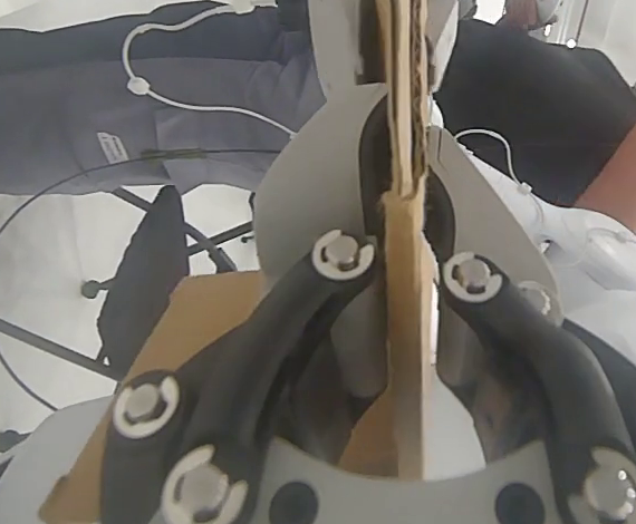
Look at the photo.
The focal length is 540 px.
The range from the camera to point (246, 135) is 0.90m.
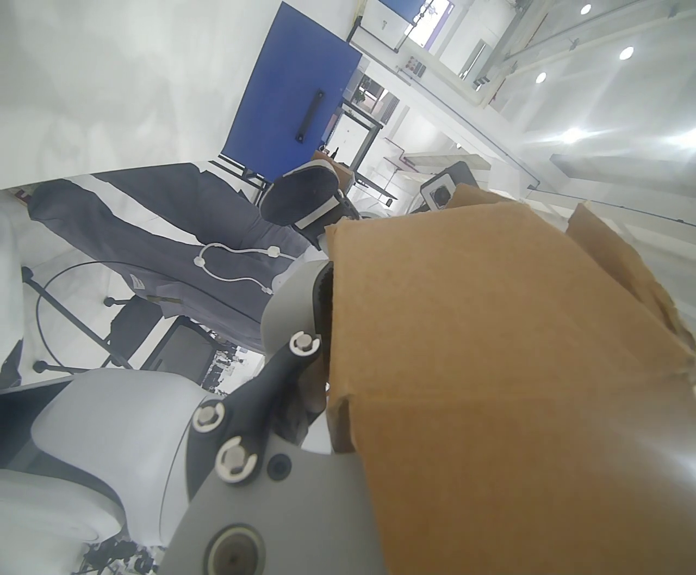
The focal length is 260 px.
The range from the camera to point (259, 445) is 0.06m.
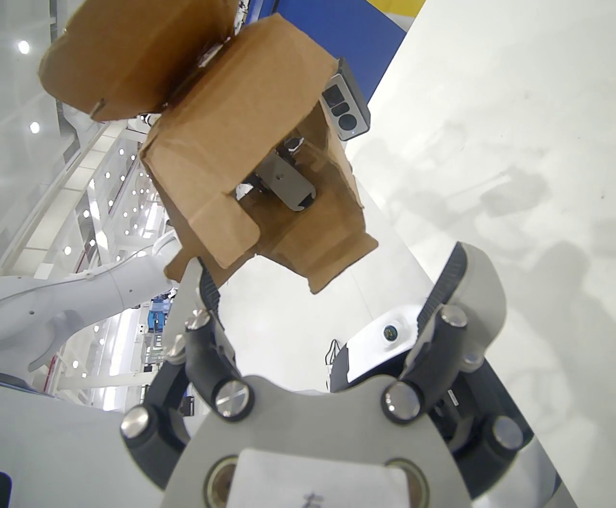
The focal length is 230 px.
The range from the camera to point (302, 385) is 1.84m.
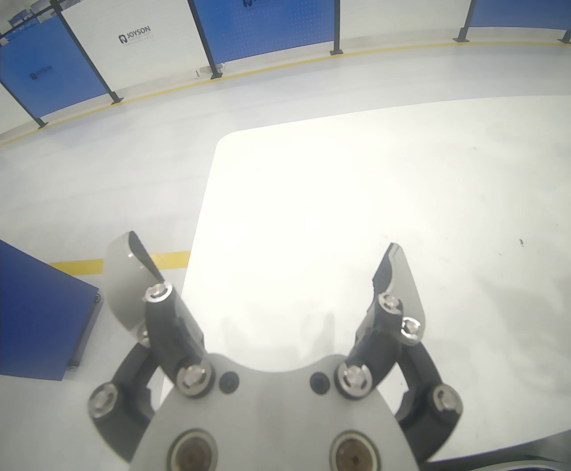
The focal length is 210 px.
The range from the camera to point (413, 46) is 2.24m.
